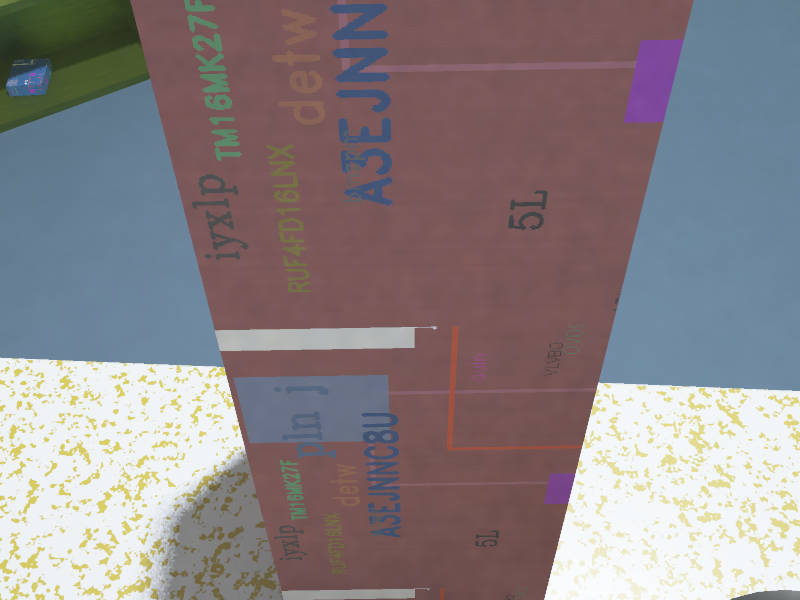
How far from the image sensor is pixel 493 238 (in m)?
0.151

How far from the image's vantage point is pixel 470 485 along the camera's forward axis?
210 mm

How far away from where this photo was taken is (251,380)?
0.179m

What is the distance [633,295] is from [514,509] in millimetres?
1405

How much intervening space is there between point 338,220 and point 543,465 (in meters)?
0.084

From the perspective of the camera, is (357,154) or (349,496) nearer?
(357,154)

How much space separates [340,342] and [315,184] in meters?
0.038

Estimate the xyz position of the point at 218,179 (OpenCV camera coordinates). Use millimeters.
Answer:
(-26, -18, 141)

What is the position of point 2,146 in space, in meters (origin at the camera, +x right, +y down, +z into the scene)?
(-0.754, -0.291, 1.836)

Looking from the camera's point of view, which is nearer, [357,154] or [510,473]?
[357,154]

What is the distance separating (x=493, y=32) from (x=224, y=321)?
0.071 metres

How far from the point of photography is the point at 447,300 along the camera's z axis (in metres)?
0.162

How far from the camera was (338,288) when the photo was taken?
16.0 centimetres

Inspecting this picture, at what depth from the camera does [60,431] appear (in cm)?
30.7

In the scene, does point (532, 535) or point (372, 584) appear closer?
point (532, 535)

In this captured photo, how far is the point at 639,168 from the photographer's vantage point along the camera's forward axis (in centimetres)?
14.0

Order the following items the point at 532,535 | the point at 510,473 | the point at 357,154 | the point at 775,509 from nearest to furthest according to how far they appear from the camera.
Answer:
1. the point at 357,154
2. the point at 510,473
3. the point at 532,535
4. the point at 775,509

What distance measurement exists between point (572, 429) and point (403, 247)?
0.208 feet

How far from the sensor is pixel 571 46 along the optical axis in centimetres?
12.4

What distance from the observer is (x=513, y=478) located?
0.208 metres

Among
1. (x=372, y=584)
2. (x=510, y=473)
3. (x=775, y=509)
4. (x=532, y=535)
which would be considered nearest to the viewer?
(x=510, y=473)

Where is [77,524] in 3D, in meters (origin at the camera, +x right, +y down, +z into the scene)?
(-0.095, 0.066, 0.286)

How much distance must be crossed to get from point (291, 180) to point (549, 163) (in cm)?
3.7
